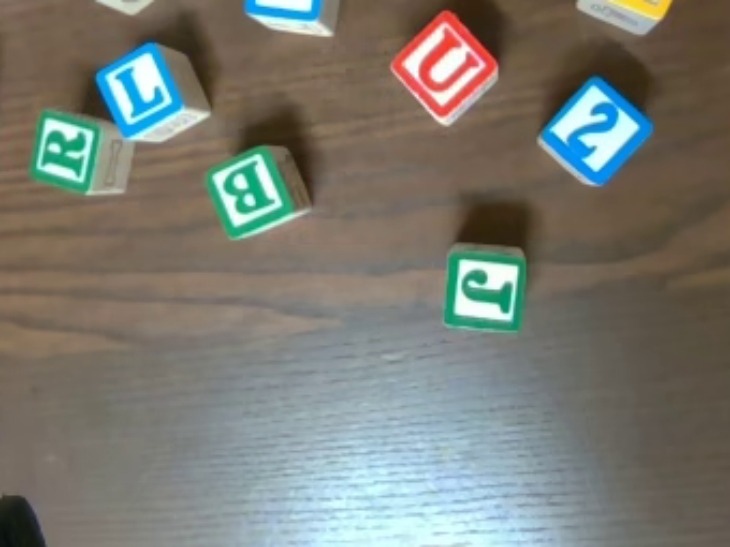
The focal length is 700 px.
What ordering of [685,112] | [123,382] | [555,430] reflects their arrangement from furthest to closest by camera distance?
[123,382] > [555,430] > [685,112]

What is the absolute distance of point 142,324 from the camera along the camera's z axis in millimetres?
332

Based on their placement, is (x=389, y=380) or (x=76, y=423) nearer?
(x=389, y=380)

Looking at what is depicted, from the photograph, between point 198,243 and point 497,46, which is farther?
point 198,243

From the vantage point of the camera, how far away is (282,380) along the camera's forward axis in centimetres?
32.3

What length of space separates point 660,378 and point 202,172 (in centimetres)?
21.9

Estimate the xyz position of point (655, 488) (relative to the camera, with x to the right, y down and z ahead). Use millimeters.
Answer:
(127, 94, 299)

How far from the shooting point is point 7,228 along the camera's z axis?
0.338 metres

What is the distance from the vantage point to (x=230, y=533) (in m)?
0.340

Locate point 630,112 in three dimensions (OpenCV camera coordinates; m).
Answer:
(0.096, -0.058, 0.252)

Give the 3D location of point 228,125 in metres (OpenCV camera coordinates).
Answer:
(-0.060, -0.066, 0.311)

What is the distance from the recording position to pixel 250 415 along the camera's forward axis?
32.9 cm

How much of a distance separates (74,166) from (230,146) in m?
0.066

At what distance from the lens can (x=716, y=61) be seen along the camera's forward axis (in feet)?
0.892

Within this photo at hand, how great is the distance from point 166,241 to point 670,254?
222mm

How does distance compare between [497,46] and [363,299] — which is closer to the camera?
[497,46]

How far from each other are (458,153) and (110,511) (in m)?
0.246

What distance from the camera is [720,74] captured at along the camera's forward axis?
0.272m

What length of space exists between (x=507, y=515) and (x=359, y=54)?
0.703ft

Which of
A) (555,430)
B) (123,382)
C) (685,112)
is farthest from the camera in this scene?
(123,382)

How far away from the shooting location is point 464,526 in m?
0.318

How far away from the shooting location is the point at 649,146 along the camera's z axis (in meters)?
0.281

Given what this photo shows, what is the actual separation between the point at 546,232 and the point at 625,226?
0.105ft
